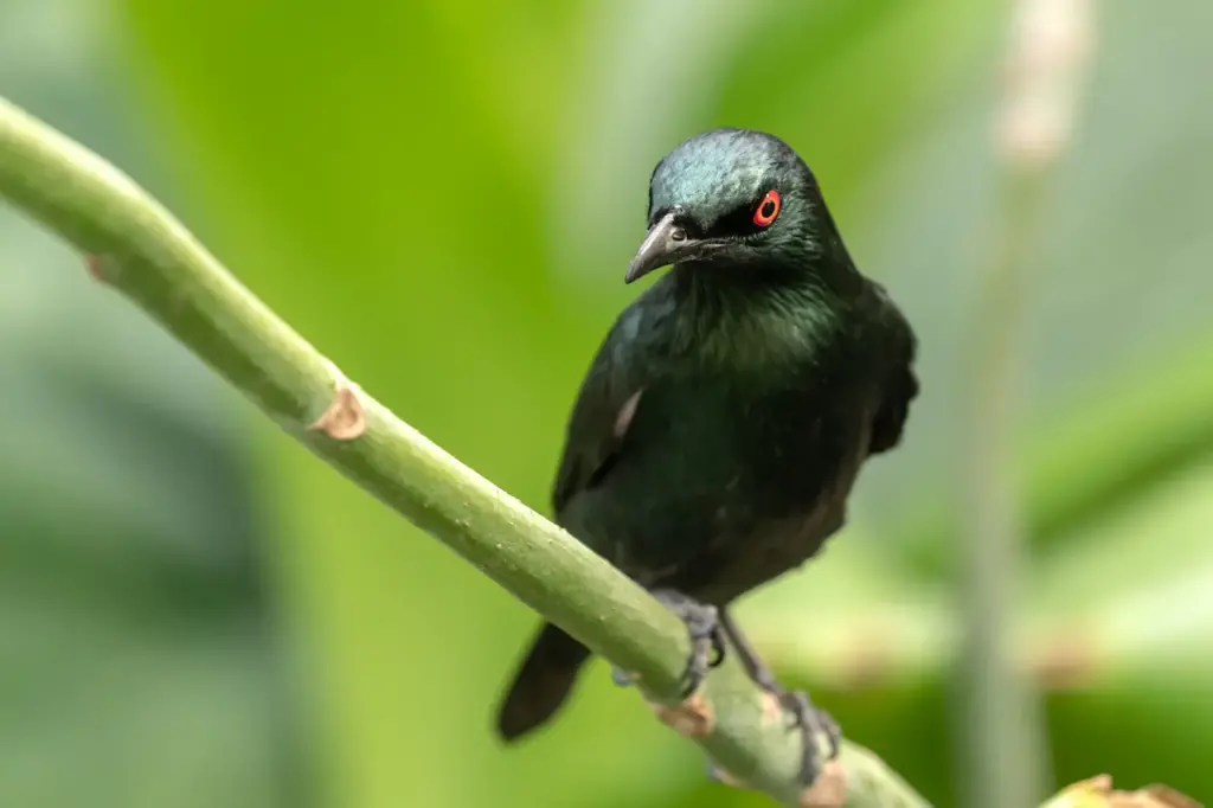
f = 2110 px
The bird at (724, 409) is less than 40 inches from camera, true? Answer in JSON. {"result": true}
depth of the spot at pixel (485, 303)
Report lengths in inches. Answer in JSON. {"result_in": 22.0}
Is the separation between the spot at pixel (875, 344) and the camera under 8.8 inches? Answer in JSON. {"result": false}
